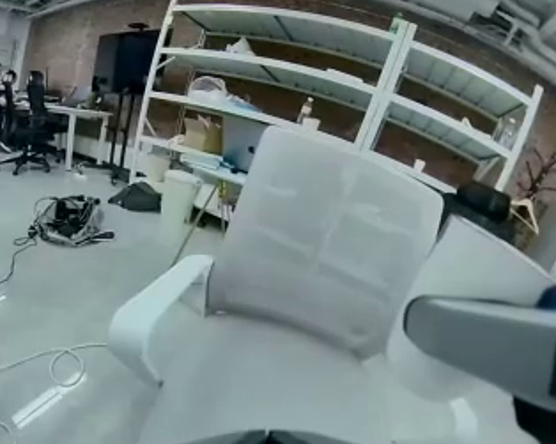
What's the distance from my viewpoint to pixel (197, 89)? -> 227.2 centimetres.
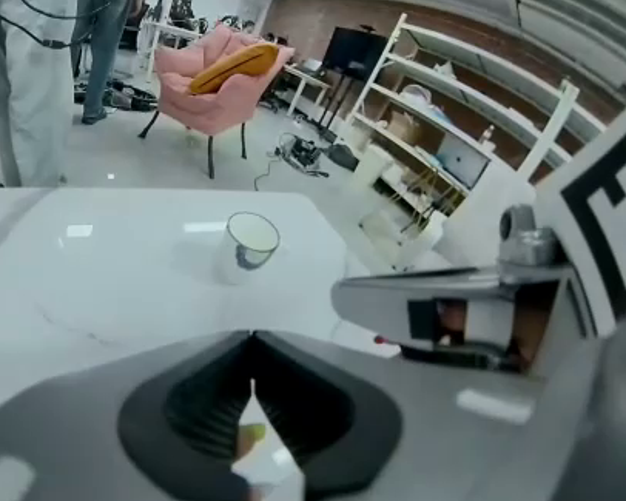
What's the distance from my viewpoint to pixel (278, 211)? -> 53.8 centimetres.
